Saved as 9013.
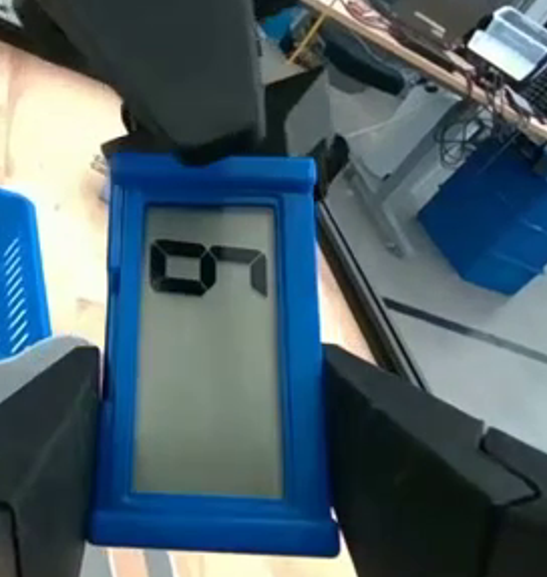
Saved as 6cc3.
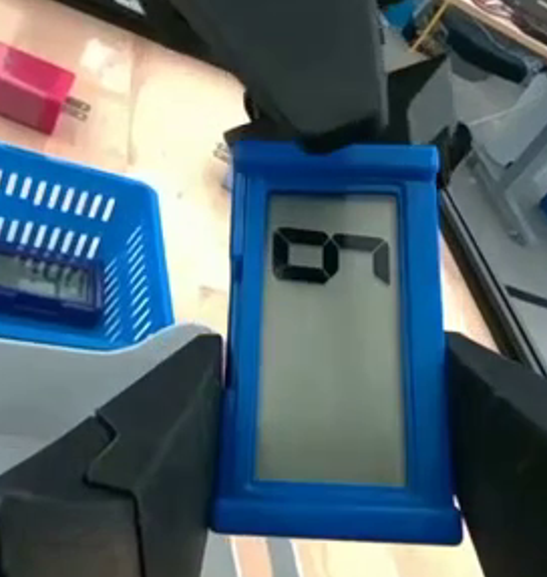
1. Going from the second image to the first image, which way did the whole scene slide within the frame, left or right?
Left.
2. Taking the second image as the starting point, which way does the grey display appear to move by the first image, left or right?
Left.
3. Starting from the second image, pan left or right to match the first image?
Right.
